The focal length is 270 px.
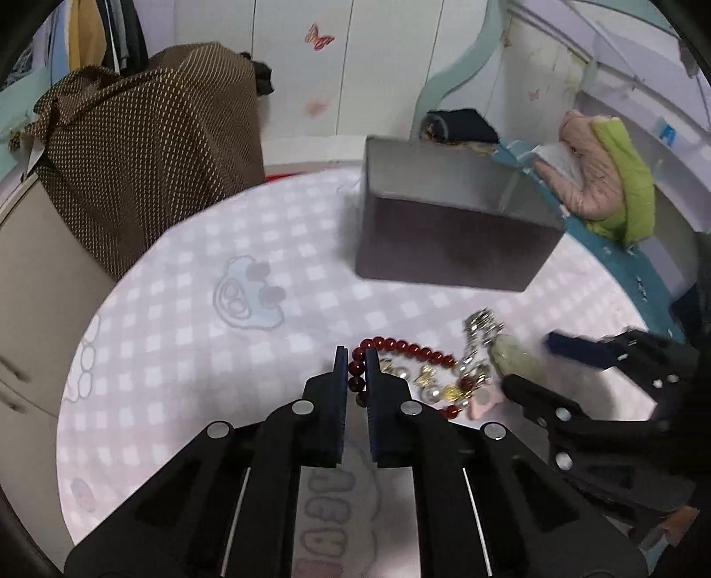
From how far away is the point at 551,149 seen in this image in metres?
0.96

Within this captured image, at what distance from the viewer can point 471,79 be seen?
3.203 feet

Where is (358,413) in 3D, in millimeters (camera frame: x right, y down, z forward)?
(1, 66, 130)

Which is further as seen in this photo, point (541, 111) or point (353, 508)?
point (541, 111)

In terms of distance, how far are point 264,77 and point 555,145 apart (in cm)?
136.3

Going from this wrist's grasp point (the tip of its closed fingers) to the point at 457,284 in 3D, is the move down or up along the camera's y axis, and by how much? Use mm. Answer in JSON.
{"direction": "up", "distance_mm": 36}

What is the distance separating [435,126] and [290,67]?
680mm

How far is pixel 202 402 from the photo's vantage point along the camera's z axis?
12.2cm

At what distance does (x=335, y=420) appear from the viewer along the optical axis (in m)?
0.07

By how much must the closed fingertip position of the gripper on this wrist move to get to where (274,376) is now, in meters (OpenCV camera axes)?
(-0.044, 0.014, 0.007)

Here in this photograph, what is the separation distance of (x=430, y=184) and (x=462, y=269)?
0.300ft

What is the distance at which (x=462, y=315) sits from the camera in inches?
6.87

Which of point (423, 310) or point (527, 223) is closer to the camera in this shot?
point (527, 223)

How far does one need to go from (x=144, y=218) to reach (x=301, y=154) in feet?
2.28

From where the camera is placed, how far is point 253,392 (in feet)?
0.43

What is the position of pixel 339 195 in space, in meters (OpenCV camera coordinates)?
(-0.016, -0.085, 0.249)

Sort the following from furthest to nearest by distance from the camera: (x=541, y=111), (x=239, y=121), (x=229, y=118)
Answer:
(x=541, y=111)
(x=239, y=121)
(x=229, y=118)

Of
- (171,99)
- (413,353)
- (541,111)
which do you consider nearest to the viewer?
(413,353)

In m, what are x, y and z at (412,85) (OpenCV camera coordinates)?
(0.262, -0.937, 1.006)

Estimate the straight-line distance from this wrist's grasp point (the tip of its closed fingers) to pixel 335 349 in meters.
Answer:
0.03

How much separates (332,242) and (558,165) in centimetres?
134.0

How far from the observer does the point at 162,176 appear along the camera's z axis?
1.316 ft

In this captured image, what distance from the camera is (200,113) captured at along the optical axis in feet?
1.24

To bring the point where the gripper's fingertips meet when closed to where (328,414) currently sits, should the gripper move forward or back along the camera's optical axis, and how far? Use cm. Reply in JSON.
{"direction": "back", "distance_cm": 5.7}

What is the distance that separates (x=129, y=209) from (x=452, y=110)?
1.32 meters

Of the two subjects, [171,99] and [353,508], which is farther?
[171,99]

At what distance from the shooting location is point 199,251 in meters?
0.19
